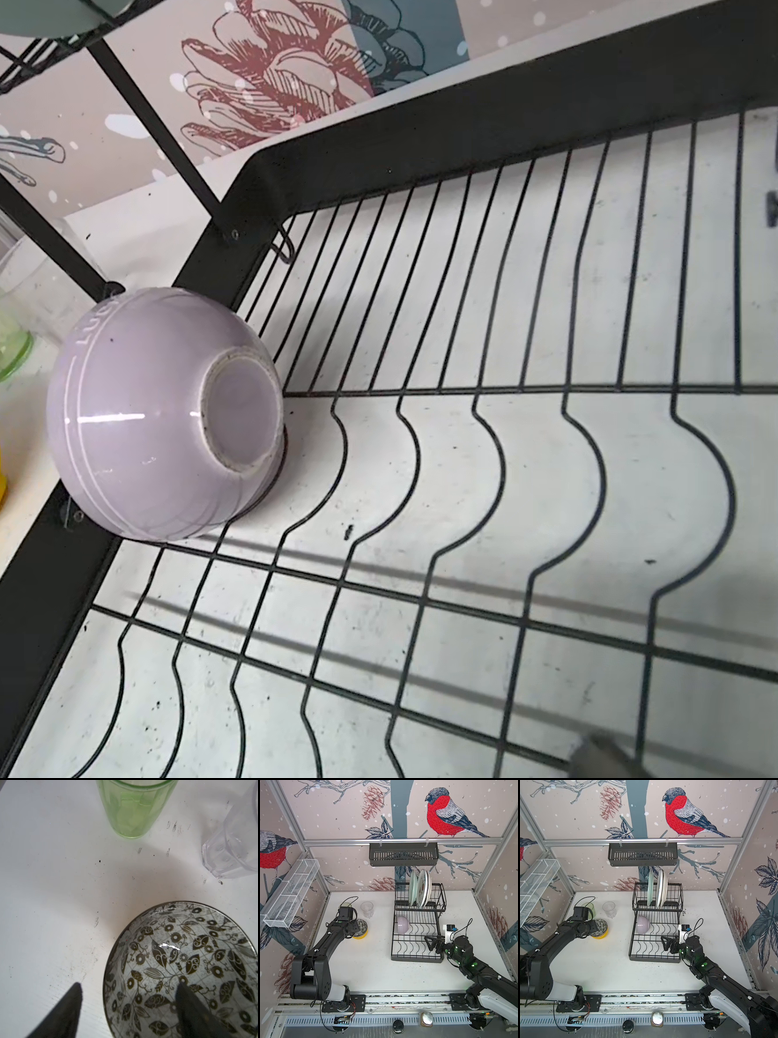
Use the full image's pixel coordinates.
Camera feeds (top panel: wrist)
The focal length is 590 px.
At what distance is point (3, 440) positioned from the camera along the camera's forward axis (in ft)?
1.503

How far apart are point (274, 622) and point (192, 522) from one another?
5.6 cm

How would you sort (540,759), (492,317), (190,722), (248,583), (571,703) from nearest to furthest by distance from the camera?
(540,759) < (571,703) < (190,722) < (248,583) < (492,317)

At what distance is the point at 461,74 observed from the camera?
51.5 centimetres

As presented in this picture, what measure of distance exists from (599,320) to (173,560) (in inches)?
9.02

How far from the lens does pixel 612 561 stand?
22.3 centimetres

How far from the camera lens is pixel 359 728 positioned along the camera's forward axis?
0.214m

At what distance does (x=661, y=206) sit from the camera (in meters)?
0.310

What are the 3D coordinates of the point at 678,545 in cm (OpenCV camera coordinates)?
(9.5, 5.0, 22.2)

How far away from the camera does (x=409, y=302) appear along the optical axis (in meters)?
0.331

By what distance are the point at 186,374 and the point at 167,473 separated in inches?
1.50

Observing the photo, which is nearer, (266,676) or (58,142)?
(266,676)

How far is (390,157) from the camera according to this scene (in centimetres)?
38.0

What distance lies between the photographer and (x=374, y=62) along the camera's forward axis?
0.548m

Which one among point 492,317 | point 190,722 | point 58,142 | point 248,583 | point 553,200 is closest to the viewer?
point 190,722

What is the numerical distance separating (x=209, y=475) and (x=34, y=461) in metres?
0.278

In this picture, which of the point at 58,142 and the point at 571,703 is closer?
the point at 571,703

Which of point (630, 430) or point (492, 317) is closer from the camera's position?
point (630, 430)

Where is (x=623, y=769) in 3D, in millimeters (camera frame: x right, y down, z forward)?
(31, 49, 86)

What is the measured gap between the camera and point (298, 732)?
0.220m

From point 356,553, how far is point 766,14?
265 millimetres

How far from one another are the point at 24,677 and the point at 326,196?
1.052 ft

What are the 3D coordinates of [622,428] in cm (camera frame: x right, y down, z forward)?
(8.6, 1.5, 24.8)
